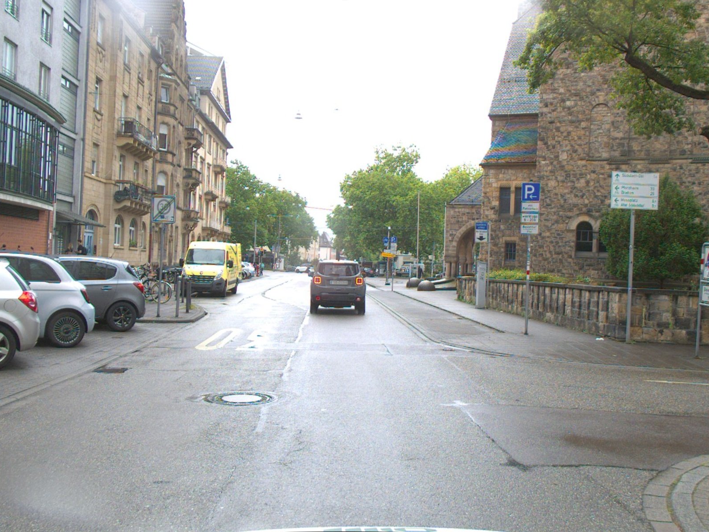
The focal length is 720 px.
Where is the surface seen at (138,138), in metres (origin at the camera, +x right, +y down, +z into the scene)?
(-14.48, -8.13, 47.73)

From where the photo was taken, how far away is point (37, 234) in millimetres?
33167

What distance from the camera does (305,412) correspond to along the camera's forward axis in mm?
7431

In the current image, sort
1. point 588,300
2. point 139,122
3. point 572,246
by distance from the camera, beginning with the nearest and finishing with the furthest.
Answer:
point 588,300 < point 572,246 < point 139,122

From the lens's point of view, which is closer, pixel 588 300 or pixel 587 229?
pixel 588 300

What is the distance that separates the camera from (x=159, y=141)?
189 ft

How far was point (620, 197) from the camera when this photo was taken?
15.5 metres

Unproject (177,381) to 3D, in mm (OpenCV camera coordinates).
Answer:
(-2349, 1461, 9442)

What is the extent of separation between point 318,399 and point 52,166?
95.4 ft

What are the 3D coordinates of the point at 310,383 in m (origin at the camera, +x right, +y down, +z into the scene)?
(-0.57, 1.46, 9.31)

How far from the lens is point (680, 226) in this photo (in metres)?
30.0

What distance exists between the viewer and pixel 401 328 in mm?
18327

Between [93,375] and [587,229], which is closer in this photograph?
[93,375]

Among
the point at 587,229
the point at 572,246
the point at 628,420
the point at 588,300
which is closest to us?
the point at 628,420

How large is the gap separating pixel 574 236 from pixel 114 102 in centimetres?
2800

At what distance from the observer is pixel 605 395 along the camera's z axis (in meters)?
9.11

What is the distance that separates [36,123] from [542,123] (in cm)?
2326

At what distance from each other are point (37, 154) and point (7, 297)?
2333 cm

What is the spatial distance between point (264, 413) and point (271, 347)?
6445mm

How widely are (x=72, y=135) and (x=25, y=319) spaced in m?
30.8

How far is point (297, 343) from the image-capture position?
14.7 metres

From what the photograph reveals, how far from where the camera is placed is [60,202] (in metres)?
36.8

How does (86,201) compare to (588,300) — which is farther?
(86,201)
